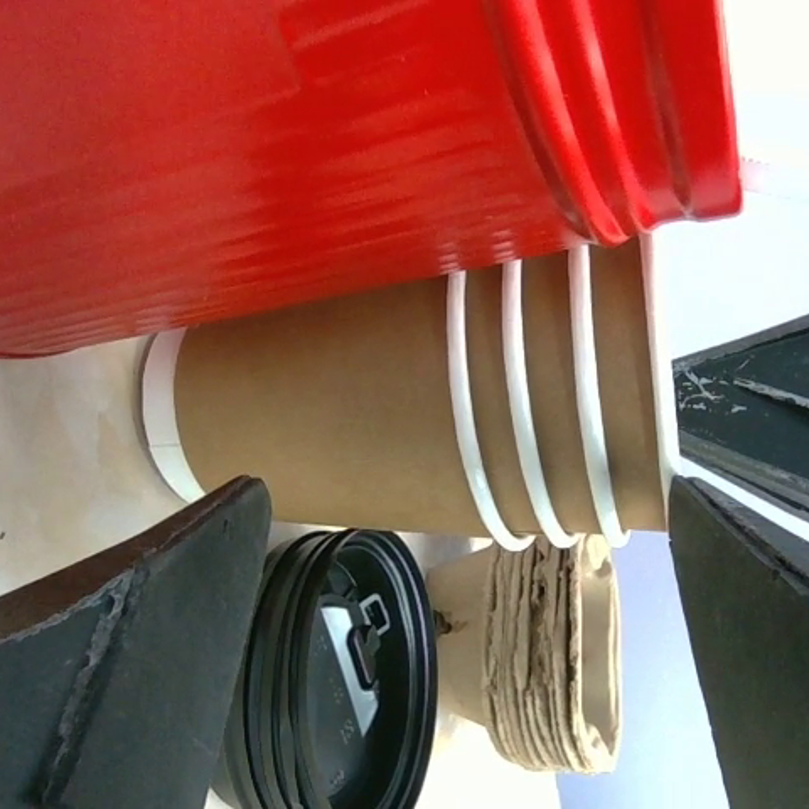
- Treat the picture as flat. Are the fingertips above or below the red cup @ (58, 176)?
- below
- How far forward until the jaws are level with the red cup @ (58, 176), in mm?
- about 9 mm
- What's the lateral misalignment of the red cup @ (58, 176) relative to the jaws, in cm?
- left: 5.7 cm
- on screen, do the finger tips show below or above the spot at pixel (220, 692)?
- above
